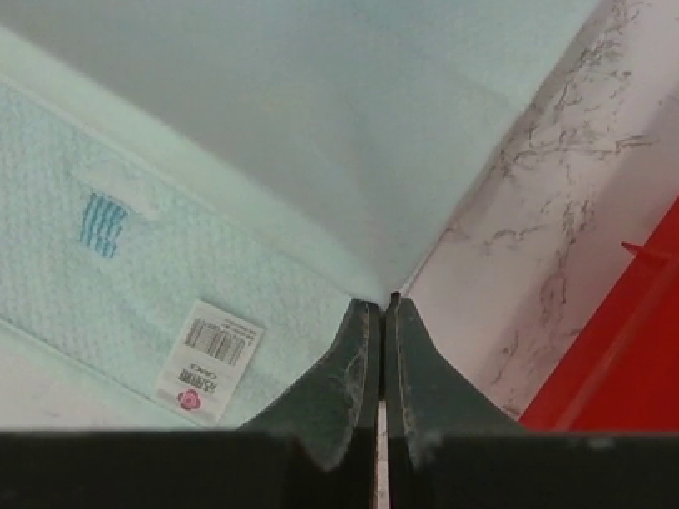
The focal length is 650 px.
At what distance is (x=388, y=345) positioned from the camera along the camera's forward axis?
113mm

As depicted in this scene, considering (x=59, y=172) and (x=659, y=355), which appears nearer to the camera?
(x=659, y=355)

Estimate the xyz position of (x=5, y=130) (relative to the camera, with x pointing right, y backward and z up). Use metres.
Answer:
(-0.134, -0.270, 0.050)

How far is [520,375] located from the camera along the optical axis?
274 millimetres

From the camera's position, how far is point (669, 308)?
18.9cm

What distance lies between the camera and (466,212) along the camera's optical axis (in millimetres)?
266

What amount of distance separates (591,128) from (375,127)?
0.099m

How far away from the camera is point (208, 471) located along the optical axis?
0.112 ft

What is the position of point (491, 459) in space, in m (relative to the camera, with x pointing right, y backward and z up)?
(0.008, -0.033, -0.010)

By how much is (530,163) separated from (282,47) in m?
0.110

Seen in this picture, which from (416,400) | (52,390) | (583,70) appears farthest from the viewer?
(52,390)

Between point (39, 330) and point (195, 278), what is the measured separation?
0.069 metres

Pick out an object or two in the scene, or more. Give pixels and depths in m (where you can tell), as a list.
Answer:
- mint green towel [197,37]
- white label [208,353]: 0.278 m

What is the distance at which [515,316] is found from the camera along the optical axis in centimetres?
27.1

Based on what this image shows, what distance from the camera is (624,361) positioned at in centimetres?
19.2

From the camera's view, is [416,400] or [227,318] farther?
[227,318]

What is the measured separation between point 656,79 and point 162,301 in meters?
0.224

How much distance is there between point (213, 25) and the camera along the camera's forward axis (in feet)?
0.742
